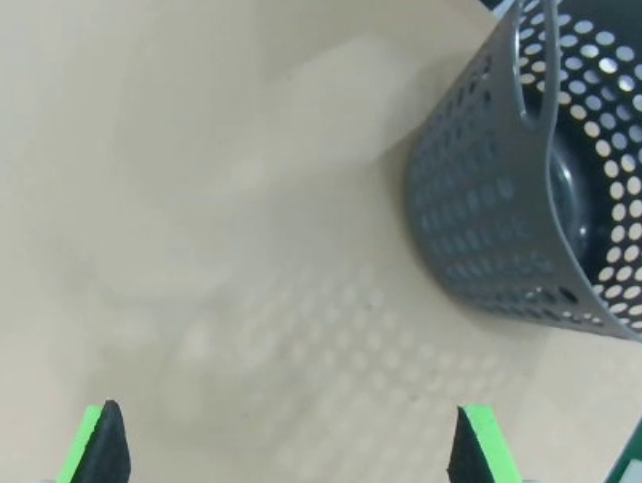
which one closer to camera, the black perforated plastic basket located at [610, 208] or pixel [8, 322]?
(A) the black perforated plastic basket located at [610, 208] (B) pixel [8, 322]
B

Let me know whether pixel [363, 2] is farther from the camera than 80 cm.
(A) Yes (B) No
B

